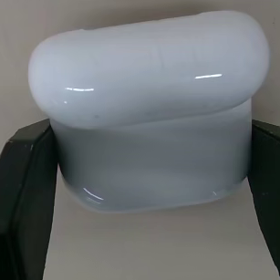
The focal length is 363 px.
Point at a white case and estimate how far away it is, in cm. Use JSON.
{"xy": [150, 119], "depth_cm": 7.9}
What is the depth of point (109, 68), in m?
0.07
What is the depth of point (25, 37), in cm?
9.3
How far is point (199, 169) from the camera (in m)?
0.09
